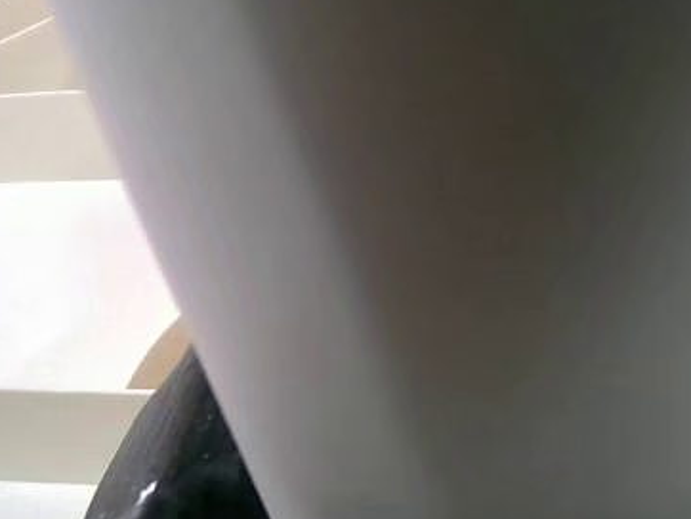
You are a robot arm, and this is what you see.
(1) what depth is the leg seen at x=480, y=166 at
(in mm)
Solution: Estimated at 48 mm.
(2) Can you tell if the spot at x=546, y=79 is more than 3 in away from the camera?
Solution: no
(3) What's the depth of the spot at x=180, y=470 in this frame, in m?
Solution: The spot at x=180, y=470 sits about 0.065 m away.
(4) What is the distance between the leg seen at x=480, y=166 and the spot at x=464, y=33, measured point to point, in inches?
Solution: Roughly 0.3 in in a straight line.
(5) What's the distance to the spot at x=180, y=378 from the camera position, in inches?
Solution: The spot at x=180, y=378 sits about 2.8 in away.
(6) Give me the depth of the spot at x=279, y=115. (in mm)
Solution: It's 49 mm away.
